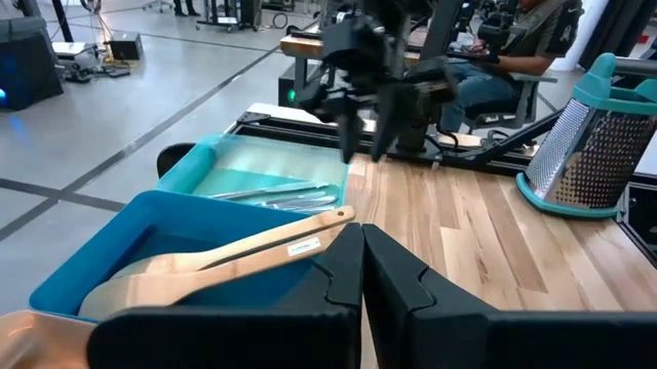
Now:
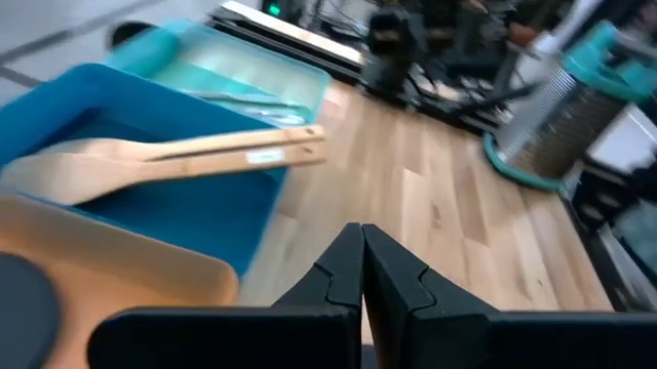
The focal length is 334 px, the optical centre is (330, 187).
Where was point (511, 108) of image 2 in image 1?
[538, 142]
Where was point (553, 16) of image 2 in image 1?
[559, 42]
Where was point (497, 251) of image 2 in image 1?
[557, 295]
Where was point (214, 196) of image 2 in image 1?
[262, 290]
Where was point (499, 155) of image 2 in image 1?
[536, 193]
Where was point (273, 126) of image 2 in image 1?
[306, 215]
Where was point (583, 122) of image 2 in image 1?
[614, 145]
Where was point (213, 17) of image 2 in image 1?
[239, 123]
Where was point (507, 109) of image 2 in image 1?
[535, 143]
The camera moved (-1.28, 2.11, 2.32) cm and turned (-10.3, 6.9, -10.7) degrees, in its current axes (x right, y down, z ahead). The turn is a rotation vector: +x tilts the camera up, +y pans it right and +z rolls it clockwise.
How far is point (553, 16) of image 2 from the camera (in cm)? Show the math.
In image 1: (559, 42)
Lens distortion: small
Without the rotation = (559, 42) rotated by (10.3, -6.9, 10.7) degrees = (548, 23)
Disparity in y = 23 - 16 = 7 px, too small to triangulate
Estimated depth ≈ 181.8 cm
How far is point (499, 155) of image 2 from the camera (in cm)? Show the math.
In image 1: (536, 193)
Lens distortion: small
Without the rotation = (536, 193) rotated by (10.3, -6.9, 10.7) degrees = (486, 167)
Disparity in x = 486 - 499 = -13 px
Pixels from centre = 486 - 330 = 156 px
Depth = (focal length * move right - pixels from centre * move ahead) / disparity = (334 * (-1.28) - 156 * 2.32) / (-13) = (-427.52 - 361.92) / (-13) = -789.44 / (-13) = 60.7 cm
